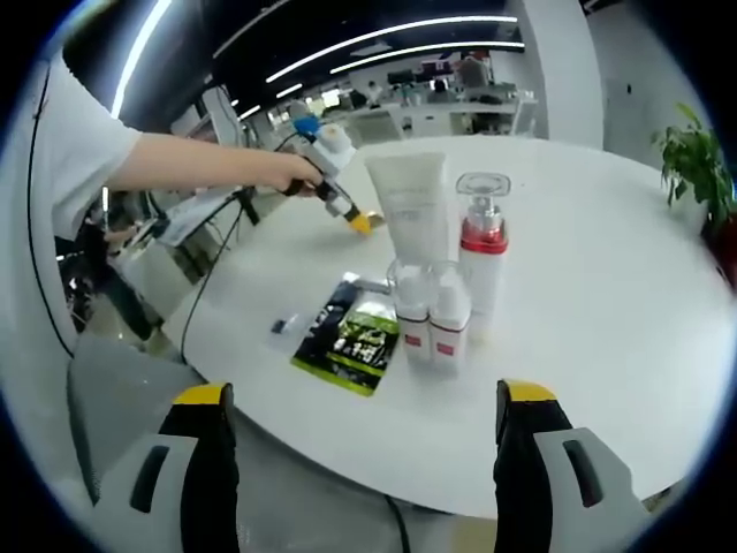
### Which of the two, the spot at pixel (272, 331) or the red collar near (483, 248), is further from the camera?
spot at pixel (272, 331)

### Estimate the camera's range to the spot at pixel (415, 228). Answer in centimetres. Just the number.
18.6

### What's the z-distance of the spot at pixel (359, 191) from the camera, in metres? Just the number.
0.633

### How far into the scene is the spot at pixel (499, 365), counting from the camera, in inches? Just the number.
8.2

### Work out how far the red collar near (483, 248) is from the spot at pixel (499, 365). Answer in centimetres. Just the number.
13.0

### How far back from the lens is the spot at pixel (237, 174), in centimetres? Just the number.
30.8

